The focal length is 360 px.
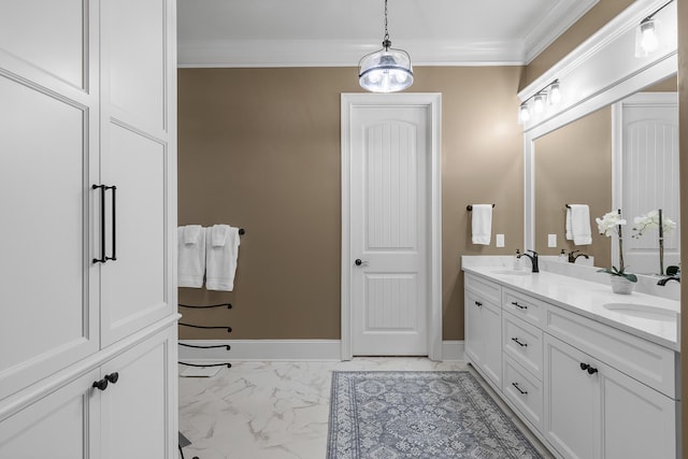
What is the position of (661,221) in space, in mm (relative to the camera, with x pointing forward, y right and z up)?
(1858, 1659, 39)

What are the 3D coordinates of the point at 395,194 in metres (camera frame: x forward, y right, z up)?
(3.25, 0.47, 0.32)

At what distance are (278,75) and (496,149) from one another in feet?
6.80

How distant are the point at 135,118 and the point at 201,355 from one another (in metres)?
2.56

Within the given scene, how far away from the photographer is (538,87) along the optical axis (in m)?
2.94

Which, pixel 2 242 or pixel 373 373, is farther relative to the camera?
pixel 373 373

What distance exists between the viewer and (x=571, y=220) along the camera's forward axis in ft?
8.38

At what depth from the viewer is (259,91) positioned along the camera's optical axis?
3217 mm

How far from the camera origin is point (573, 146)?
2.56m

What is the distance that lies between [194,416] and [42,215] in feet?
6.23

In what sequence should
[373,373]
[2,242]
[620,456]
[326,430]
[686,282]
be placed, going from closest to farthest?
[2,242]
[686,282]
[620,456]
[326,430]
[373,373]

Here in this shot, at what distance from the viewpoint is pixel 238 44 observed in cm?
316

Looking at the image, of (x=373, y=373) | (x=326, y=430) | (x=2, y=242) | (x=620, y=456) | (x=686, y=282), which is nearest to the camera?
(x=2, y=242)

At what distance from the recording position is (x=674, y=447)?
114 centimetres

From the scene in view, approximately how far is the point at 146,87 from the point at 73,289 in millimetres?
762

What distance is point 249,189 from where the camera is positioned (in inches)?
126

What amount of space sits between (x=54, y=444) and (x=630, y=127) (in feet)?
9.41

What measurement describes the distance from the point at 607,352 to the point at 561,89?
208cm

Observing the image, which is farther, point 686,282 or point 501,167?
point 501,167

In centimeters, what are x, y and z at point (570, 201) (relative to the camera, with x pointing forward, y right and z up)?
(256, 163, 20)

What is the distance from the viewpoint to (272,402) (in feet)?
8.10

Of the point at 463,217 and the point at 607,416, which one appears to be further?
the point at 463,217

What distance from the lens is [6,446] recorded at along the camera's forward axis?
0.78 meters
